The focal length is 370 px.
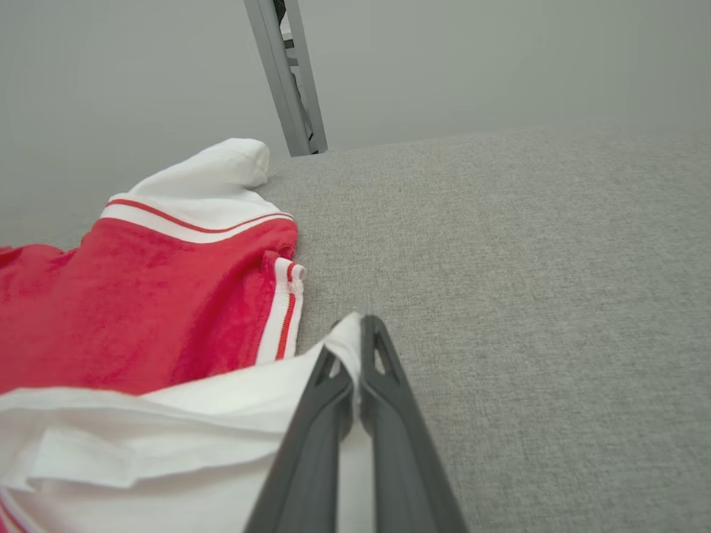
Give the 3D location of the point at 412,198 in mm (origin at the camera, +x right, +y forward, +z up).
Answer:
(38, 247, 45)

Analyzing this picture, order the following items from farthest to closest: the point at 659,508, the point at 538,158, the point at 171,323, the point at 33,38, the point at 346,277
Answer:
1. the point at 33,38
2. the point at 538,158
3. the point at 346,277
4. the point at 171,323
5. the point at 659,508

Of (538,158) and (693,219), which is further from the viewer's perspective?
(538,158)

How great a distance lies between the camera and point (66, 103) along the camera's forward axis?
0.575 m

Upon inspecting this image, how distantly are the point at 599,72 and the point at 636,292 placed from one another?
20.58 inches

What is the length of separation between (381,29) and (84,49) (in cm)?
42.3

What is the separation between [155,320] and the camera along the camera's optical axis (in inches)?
6.81

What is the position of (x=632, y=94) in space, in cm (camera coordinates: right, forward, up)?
(40.8, 55.0, 25.4)

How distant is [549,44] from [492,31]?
8.4 cm

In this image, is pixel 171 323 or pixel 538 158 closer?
pixel 171 323

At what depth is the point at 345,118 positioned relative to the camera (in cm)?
59.9

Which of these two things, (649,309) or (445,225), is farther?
(445,225)

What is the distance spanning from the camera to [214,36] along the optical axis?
527 millimetres

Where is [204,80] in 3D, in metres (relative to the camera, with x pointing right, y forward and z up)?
(-0.225, 0.561, 0.277)

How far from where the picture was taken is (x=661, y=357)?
13.8cm

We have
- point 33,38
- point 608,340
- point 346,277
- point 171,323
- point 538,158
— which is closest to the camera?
point 608,340

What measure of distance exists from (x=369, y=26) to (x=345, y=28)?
3.3 cm

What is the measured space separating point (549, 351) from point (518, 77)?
0.534 m

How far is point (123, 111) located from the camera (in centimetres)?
58.6

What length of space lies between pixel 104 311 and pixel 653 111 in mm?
738

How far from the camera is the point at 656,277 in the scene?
0.552ft

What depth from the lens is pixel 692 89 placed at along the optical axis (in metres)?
0.537

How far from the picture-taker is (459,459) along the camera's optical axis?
11.9 centimetres
